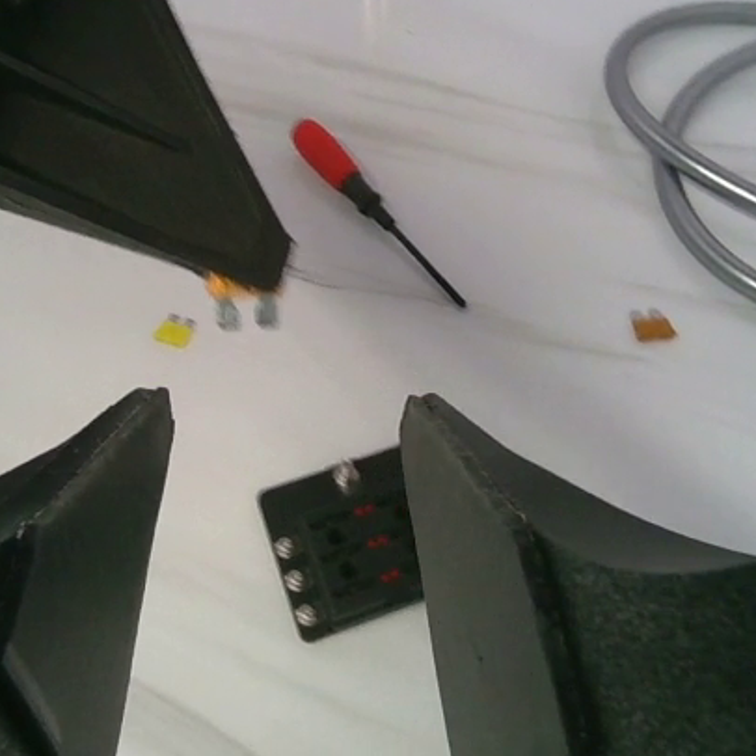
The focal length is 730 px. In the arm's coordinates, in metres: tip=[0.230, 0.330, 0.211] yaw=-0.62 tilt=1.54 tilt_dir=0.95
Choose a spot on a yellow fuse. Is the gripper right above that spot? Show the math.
Yellow fuse: at (175, 332)
Going straight down, the gripper lands at: (318, 653)
Error right in the picture ≈ -0.076 m
Error up in the picture ≈ 0.166 m
Picture right, in the arm's axes = (cos(yaw), sin(yaw)) = (cos(-0.62), sin(-0.62)) = (0.814, -0.581)
Picture up, in the arm's axes = (-sin(yaw), cos(yaw)) = (0.581, 0.814)
Move = error right * picture right + error up * picture up = -0.076 * (0.814, -0.581) + 0.166 * (0.581, 0.814) = (0.035, 0.179) m
Goal = tip + move = (0.230, 0.330) + (0.035, 0.179) = (0.265, 0.509) m
Length of the move = sqrt(0.035^2 + 0.179^2) = 0.182 m
Lined up (within 0.02 m)? 0.182 >= 0.02, so no
